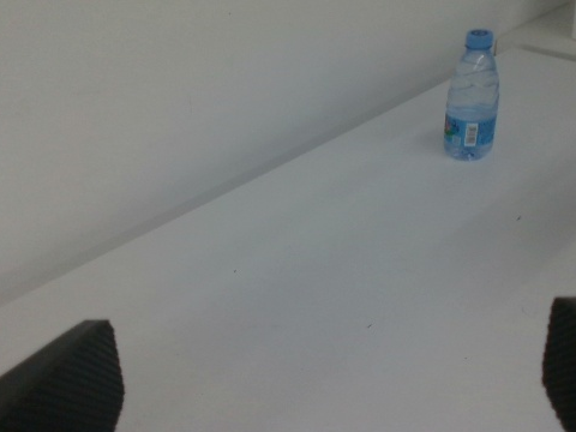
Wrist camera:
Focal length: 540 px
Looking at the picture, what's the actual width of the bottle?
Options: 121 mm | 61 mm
61 mm
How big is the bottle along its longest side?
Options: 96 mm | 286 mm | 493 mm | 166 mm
166 mm
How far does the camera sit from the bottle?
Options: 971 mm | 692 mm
692 mm
